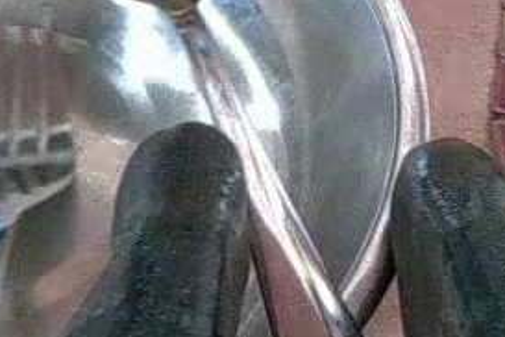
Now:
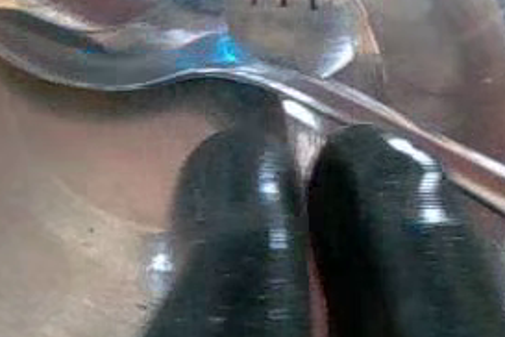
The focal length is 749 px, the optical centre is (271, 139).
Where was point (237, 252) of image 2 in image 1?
on the gripper
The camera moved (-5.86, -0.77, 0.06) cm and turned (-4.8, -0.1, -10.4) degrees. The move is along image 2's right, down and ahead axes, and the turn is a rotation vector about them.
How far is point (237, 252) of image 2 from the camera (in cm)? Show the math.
In image 1: it moves with the camera, so can't triangulate
Depth by eye: about 6.8 cm
